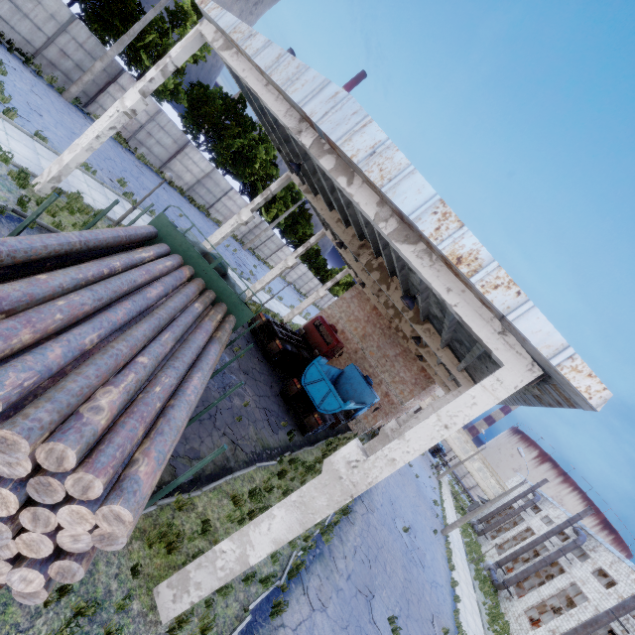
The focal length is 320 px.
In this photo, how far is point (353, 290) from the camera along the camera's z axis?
2847 centimetres

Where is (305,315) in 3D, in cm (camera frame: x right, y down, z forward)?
(-162, -32, 4141)

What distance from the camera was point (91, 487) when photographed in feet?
9.45

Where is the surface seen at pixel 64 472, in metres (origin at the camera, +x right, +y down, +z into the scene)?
(-2.32, 1.43, 2.91)

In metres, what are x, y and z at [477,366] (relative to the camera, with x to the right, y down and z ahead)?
(4.77, 1.46, 9.45)

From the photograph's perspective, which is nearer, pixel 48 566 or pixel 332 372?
pixel 48 566

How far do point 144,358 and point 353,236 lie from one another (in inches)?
455

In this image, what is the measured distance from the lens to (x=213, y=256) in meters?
8.89

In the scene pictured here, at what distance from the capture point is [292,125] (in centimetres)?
774

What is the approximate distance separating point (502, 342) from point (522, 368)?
48 centimetres

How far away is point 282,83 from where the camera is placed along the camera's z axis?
7633 mm

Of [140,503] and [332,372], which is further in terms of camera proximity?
[332,372]

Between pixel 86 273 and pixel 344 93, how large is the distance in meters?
6.25

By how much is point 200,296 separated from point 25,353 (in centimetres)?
435

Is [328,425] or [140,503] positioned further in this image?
[328,425]

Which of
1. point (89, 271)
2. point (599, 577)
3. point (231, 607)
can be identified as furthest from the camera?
point (599, 577)

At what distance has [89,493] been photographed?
290 centimetres

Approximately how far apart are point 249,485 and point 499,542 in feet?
150

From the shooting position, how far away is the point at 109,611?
5.29 m

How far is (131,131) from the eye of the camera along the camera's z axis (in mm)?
22766

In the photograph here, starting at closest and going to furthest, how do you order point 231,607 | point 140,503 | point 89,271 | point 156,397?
point 140,503 → point 156,397 → point 89,271 → point 231,607

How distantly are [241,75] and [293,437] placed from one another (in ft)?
45.8

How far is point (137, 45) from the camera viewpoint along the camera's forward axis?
21281mm
